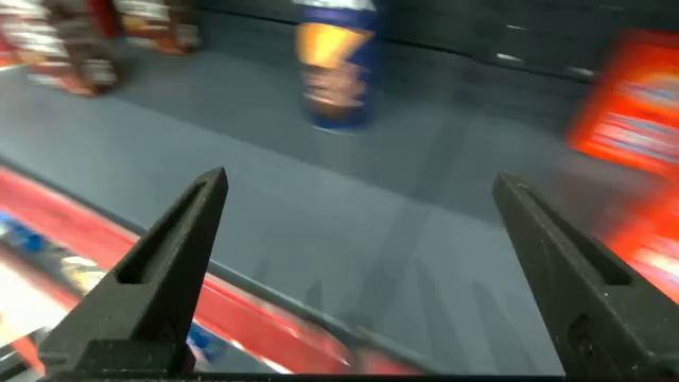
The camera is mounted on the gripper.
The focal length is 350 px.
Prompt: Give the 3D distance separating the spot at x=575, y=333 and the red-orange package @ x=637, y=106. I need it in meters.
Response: approx 0.28 meters

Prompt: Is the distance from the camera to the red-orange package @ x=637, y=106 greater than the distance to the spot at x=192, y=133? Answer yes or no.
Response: No.

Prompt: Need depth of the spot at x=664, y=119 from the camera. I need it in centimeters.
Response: Depth: 27 centimeters.

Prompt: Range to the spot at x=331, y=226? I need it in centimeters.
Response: 24 centimeters, roughly.

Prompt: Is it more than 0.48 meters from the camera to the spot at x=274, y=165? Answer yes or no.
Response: No.

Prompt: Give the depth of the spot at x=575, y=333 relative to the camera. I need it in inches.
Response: It's roughly 3 inches from the lens.

